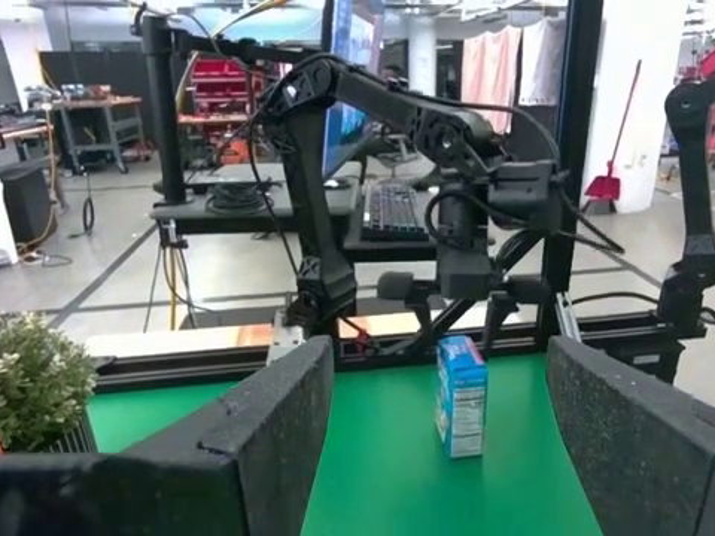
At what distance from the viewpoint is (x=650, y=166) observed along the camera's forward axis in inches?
166.79

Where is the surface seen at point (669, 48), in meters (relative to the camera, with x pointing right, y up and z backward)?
(2.670, 1.882, -3.902)

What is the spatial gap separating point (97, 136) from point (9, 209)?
185.9 centimetres

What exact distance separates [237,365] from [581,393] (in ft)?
2.33

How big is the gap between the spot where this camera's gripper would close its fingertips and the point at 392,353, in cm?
64.3

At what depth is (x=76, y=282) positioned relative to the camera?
328.7 centimetres

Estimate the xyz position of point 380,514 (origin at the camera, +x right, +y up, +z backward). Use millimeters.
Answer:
(24, -253, -491)

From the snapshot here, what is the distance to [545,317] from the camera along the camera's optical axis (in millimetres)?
742

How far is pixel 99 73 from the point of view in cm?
502.6

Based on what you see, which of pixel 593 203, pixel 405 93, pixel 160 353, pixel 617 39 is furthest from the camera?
pixel 593 203

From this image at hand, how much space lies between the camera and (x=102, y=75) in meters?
5.04

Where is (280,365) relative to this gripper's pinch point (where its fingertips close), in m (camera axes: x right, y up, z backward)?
(-0.033, 0.002, 0.018)

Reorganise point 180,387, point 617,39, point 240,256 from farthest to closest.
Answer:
point 617,39
point 240,256
point 180,387

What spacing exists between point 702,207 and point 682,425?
80.8 cm

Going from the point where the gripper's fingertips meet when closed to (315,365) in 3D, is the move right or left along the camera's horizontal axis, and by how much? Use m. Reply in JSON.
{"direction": "left", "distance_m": 0.027}

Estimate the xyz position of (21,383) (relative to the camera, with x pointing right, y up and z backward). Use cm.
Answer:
(-27.8, -9.6, -42.2)

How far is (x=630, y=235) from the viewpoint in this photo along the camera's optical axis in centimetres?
379.9

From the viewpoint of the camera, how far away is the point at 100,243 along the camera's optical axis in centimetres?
397.6

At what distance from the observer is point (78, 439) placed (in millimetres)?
474

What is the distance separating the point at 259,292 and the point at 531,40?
385.5 centimetres

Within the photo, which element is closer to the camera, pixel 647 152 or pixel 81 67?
pixel 647 152

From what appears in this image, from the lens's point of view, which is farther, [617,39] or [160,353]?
[617,39]

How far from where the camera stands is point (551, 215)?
47.1cm

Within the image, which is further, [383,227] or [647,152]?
[647,152]

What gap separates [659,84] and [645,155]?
61.7cm

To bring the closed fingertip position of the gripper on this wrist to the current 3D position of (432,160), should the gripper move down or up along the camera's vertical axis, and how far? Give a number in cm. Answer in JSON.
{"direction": "up", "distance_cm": 13.6}

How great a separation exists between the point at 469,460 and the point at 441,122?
38.2 cm
